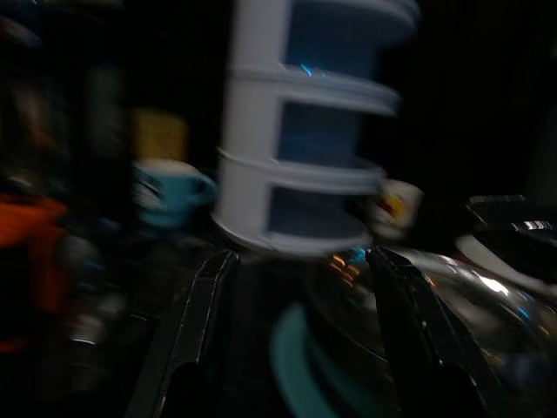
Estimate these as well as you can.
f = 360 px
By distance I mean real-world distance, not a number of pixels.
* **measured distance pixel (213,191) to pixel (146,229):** 10.1cm.
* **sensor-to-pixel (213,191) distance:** 49.3cm.
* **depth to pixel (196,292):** 8.1cm.
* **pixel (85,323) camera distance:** 26.2cm.
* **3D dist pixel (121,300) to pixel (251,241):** 17.8cm.
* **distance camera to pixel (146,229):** 45.4cm.
